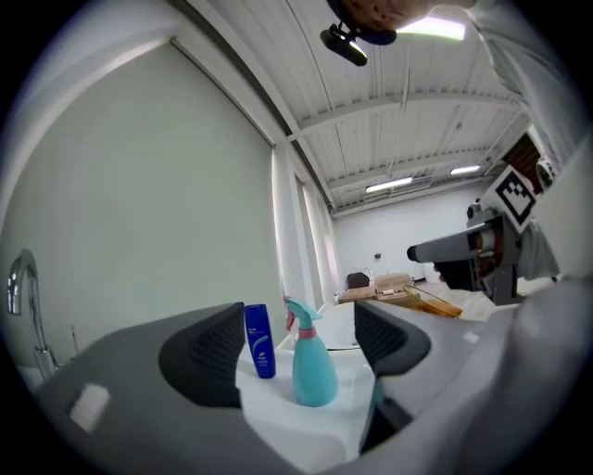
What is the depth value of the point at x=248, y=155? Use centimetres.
105.1 cm
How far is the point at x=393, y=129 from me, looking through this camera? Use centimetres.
162.2 cm
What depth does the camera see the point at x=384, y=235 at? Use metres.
3.343 m
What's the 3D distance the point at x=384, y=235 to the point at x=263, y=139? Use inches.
137.5 in
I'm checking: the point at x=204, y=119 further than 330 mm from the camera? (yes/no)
yes
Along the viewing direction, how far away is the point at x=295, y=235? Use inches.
47.9 in
